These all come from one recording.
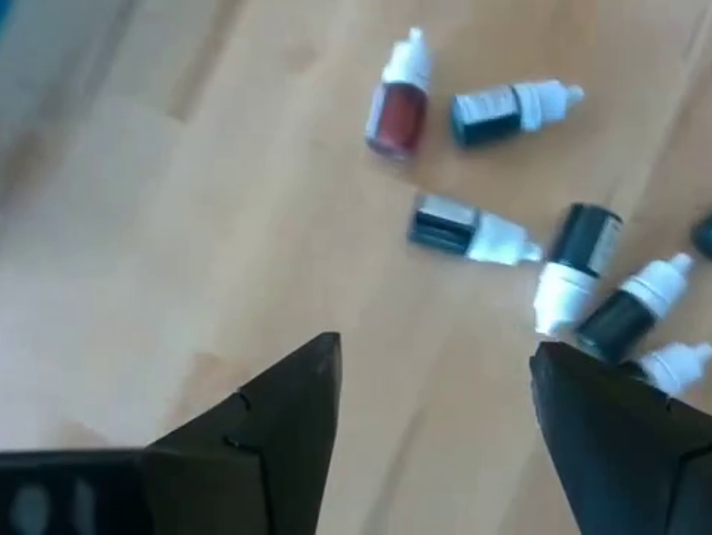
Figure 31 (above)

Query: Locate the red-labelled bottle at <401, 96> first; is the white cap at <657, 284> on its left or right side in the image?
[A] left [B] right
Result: B
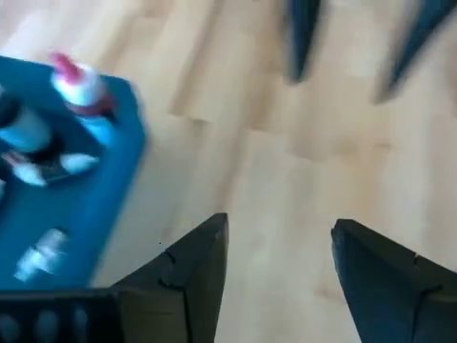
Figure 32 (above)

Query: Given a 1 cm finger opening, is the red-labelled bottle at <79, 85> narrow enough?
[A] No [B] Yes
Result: A
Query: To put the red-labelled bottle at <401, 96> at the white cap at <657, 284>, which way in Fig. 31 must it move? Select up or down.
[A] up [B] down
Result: B
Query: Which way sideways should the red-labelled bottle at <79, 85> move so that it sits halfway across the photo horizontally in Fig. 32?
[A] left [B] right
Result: B
